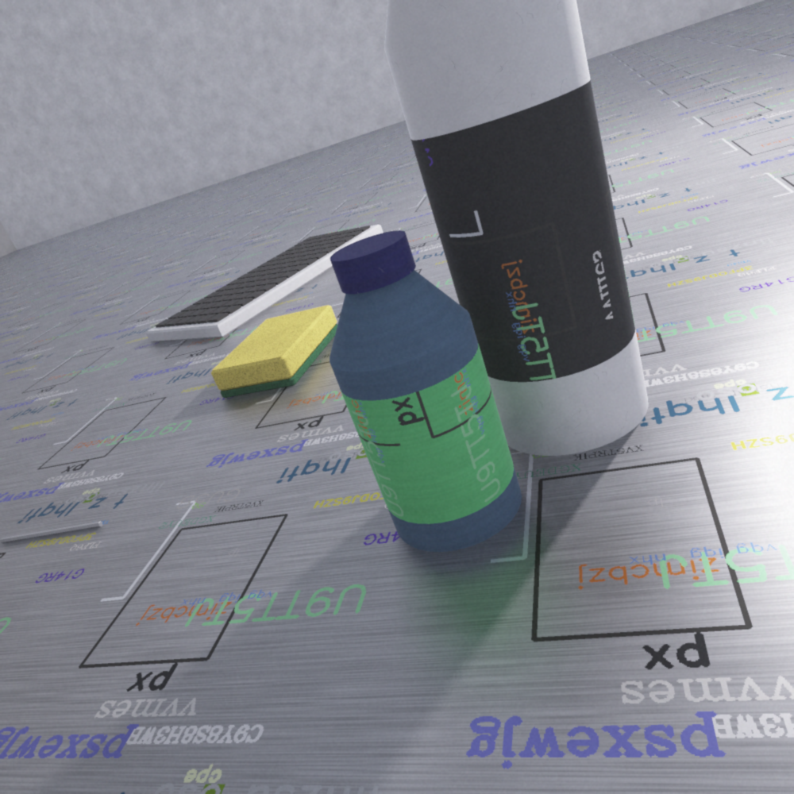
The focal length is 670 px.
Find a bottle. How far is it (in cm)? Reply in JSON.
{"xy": [420, 399], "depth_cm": 24.7}
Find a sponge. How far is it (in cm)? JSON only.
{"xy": [276, 352], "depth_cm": 50.3}
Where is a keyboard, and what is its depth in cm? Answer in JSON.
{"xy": [257, 288], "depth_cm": 75.6}
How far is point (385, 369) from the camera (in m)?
0.24
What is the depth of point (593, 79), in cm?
180.2
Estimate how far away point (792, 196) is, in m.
0.52
